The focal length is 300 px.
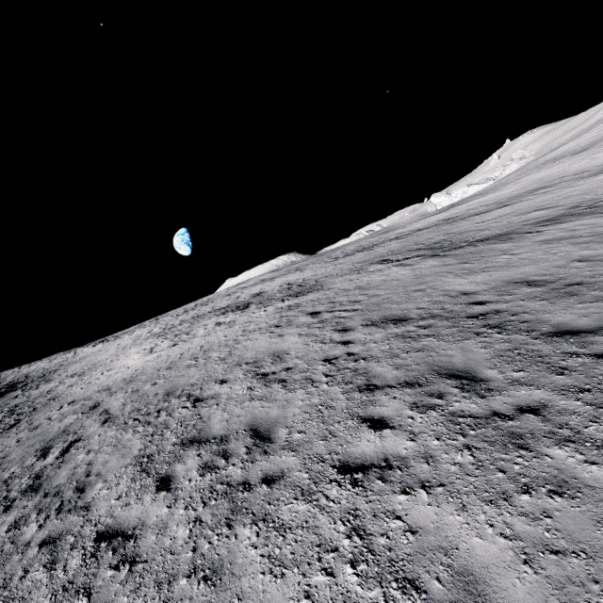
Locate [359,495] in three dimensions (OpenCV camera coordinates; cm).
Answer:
(78, 260, 405)

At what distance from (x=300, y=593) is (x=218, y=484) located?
96.1 inches

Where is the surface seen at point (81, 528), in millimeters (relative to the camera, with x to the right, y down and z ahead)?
(-3848, 3963, 5273)

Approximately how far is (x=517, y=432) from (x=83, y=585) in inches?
249

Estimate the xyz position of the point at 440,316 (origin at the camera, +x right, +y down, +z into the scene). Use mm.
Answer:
(4148, 436, 9000)

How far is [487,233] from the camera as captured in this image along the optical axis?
1933 cm

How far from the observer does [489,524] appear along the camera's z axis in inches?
126

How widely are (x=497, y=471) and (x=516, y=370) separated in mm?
2436

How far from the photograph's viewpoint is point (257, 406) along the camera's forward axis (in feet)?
24.1

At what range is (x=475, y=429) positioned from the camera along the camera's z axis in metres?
4.48

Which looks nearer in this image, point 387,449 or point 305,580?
point 305,580

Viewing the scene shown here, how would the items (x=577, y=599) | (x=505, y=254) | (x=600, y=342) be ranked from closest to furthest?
(x=577, y=599) → (x=600, y=342) → (x=505, y=254)

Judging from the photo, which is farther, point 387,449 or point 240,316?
point 240,316

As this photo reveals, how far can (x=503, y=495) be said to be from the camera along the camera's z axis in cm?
344

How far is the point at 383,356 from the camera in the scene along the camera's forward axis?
7.64 metres

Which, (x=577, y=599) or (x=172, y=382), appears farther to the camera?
(x=172, y=382)

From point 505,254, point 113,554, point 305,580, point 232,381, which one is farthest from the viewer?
point 505,254

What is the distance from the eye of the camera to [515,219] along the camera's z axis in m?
20.7

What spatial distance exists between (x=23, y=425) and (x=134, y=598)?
50.9 feet

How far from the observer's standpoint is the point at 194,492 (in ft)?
16.9

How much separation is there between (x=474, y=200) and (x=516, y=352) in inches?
1839

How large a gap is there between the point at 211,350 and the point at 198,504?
32.9ft

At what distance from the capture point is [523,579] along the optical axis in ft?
8.79
